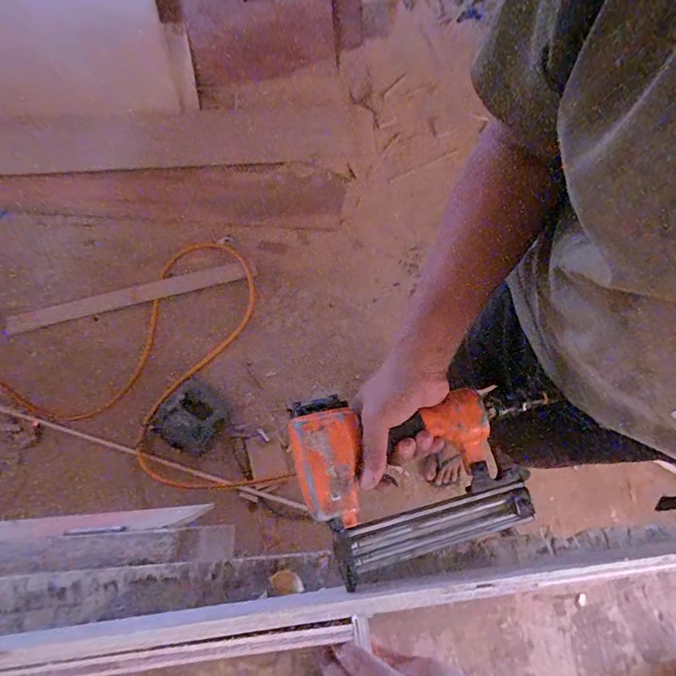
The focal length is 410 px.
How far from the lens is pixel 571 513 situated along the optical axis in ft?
3.80

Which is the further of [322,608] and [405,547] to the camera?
[405,547]

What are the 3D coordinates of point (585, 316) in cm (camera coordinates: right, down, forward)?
(19.0, -1.6, 31.2)

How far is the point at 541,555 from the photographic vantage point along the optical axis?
40.7 cm

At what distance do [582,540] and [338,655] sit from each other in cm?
26.9

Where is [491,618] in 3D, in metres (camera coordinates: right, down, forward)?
(0.147, 0.268, 0.390)

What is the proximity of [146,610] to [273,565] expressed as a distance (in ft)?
0.41

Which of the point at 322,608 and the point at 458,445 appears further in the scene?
the point at 458,445

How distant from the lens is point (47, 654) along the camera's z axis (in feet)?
1.06

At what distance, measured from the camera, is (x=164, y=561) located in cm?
42.0

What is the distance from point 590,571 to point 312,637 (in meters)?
0.24

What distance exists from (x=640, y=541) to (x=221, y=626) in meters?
0.41

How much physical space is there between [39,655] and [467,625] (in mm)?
366

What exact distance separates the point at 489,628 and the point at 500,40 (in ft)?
1.62

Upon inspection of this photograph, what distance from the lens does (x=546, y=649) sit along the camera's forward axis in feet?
1.24

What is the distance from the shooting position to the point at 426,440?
39.9cm

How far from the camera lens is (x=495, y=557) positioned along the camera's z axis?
1.341ft

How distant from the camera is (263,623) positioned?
332 mm

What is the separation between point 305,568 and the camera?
1.319 feet

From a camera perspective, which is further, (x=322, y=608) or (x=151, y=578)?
(x=151, y=578)

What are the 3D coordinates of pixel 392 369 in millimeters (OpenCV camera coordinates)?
(53, 30, 395)
